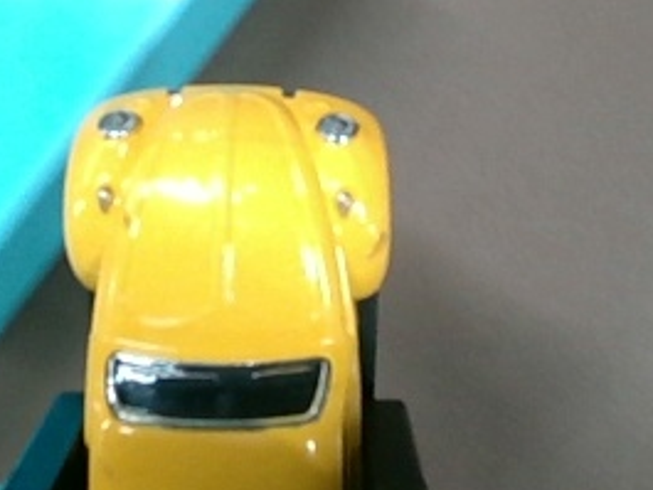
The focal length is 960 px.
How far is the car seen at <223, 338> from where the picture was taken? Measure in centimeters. Roughly 12.7 centimeters.
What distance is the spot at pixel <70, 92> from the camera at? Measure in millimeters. Roughly 301 millimeters.
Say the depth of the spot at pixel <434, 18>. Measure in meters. Roughly 0.296 meters.
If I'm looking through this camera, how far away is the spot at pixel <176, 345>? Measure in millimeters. Roughly 127 millimeters.
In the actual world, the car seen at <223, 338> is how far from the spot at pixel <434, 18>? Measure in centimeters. Roughly 19.4 centimeters.
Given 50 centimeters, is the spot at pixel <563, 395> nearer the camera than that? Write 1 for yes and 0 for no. 1
